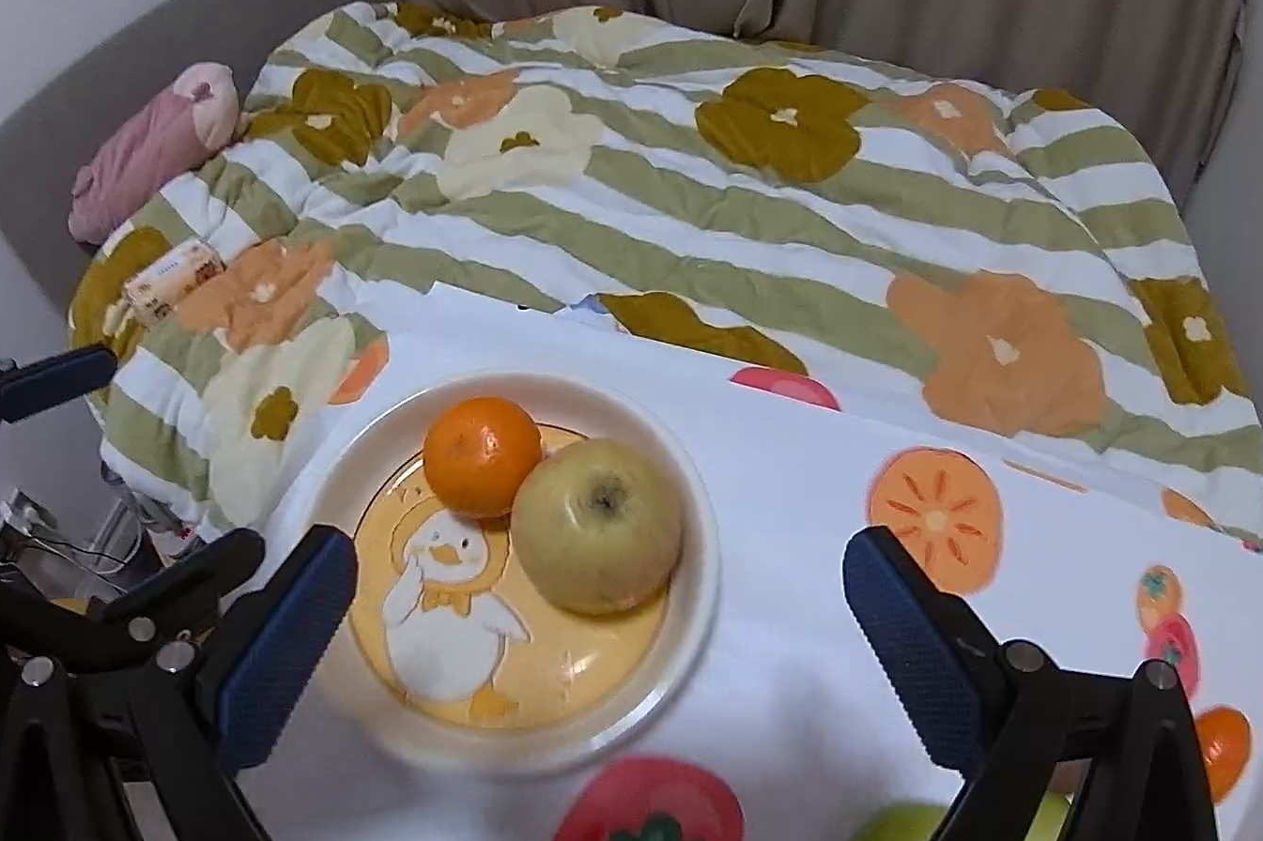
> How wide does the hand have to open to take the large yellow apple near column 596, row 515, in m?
approx. 0.068 metres
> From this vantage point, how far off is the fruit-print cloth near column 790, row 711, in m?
approx. 0.207 metres
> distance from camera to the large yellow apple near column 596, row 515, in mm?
approx. 211 millimetres
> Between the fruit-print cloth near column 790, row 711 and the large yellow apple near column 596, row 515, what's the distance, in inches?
approx. 4.9 inches
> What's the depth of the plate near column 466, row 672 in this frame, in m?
approx. 0.229 metres
